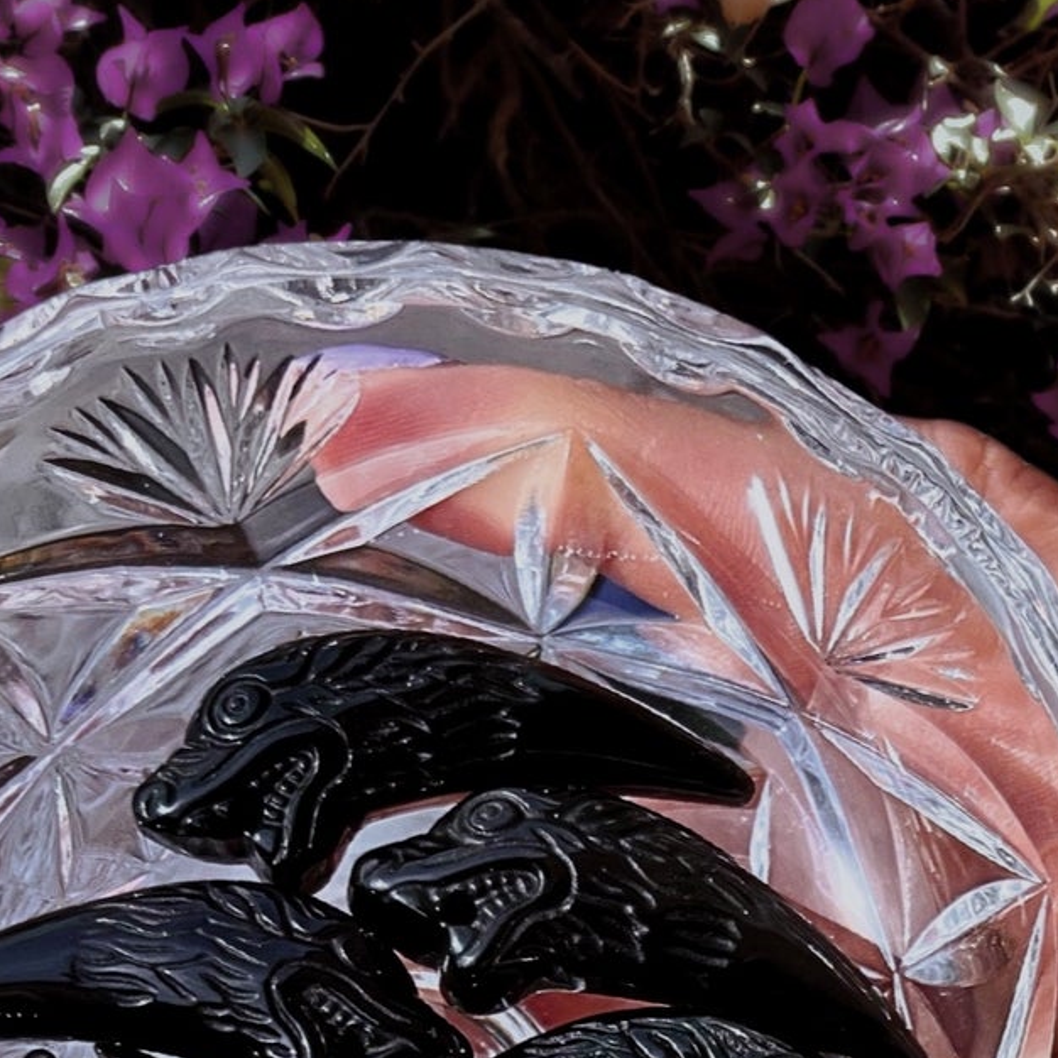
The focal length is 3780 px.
Please tell me the depth of the clear glass dish seen at [7, 795] as seen from the camera.
=> Approximately 0.38 m.
What is the direct line distance between the curved obsidian claw shape seen at [398, 744] and the clear glass dish seen at [7, 795]?
=> Approximately 0.04 m.
Report the depth value at the curved obsidian claw shape seen at [398, 744].
=> Approximately 0.36 m.
Please report the distance between the lens and the spot at [947, 563].
=> Approximately 0.36 m.
Estimate how far the spot at [700, 955] lies from the spot at [644, 638] in the physical scene.
=> Approximately 0.04 m.
